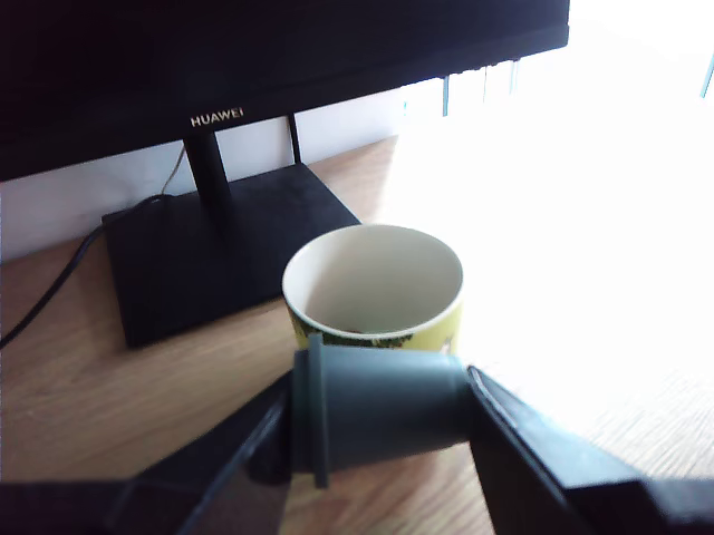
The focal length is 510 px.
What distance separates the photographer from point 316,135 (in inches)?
19.90

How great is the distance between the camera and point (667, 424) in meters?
0.231

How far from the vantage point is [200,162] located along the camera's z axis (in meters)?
0.411

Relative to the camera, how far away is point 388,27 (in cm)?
35.8

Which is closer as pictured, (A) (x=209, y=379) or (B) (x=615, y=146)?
(A) (x=209, y=379)

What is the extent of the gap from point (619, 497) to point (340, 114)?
1.611 feet

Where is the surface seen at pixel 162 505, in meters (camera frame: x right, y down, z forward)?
(-0.024, 0.030, 0.065)

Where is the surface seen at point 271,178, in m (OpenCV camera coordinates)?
(-0.075, -0.080, 0.453)

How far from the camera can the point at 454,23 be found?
15.09 inches

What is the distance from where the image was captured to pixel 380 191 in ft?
1.436

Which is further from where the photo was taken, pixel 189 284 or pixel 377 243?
pixel 189 284

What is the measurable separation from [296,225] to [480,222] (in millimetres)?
139

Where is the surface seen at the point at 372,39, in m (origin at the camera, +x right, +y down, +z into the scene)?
(0.012, -0.160, 0.356)

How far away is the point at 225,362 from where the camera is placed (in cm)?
27.4

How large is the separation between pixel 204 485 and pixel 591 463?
2.42 inches

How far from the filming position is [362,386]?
0.114 meters

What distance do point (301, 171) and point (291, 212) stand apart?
0.077 m

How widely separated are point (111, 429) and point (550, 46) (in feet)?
1.444

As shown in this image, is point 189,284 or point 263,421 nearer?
point 263,421

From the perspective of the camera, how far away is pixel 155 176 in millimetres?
448

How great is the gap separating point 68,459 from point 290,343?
0.117m

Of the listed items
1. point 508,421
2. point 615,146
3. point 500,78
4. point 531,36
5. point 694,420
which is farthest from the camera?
point 500,78

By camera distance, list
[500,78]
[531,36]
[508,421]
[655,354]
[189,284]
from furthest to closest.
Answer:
[500,78] → [531,36] → [189,284] → [655,354] → [508,421]
